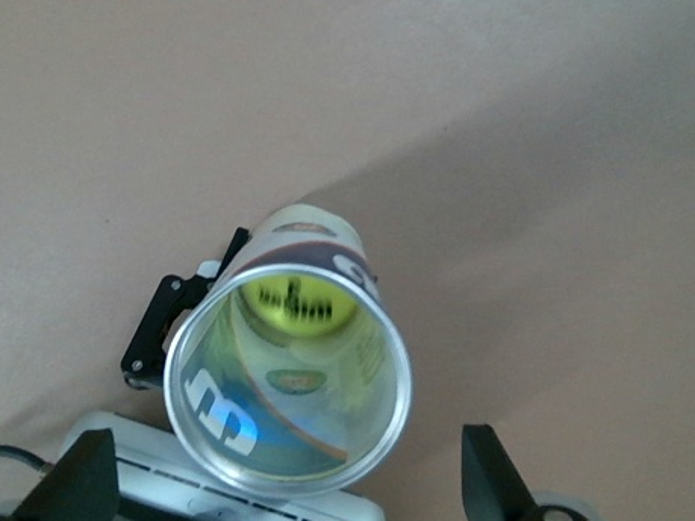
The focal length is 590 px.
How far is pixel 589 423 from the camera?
412mm

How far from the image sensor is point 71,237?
0.370 metres

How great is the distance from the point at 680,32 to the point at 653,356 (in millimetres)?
212

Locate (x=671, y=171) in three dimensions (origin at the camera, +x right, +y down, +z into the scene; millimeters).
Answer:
(210, -58, 381)

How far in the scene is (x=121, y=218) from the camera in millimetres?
370

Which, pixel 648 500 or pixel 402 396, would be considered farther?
pixel 648 500

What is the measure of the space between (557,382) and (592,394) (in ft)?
0.085

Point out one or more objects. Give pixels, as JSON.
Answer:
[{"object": "yellow tennis ball", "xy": [296, 302]}]

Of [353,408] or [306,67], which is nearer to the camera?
[353,408]

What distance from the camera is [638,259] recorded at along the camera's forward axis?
39.2 cm

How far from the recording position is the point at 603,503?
423 millimetres

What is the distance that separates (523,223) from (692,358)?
152 mm

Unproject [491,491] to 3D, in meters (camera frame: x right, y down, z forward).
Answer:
(0.030, 0.048, 0.125)

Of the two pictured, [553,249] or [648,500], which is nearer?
[553,249]

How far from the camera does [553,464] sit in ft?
1.366

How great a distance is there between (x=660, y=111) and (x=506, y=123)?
0.100 meters

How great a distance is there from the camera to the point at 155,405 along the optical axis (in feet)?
1.285

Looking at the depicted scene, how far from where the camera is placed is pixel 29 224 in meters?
0.367
